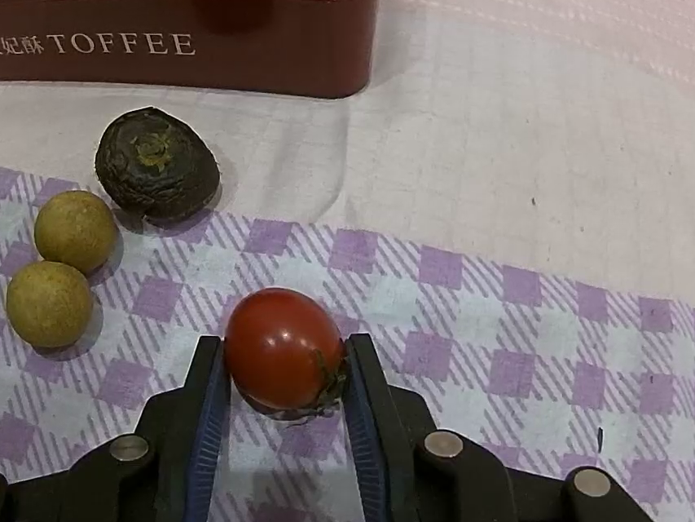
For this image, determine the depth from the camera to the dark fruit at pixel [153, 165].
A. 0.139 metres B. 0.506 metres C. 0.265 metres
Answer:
A
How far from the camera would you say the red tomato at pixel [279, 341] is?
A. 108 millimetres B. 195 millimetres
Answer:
A
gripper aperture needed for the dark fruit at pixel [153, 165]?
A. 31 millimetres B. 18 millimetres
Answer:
A
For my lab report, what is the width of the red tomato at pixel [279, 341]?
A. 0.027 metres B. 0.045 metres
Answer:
A
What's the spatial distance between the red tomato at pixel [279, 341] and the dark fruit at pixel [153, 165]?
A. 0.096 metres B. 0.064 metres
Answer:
B
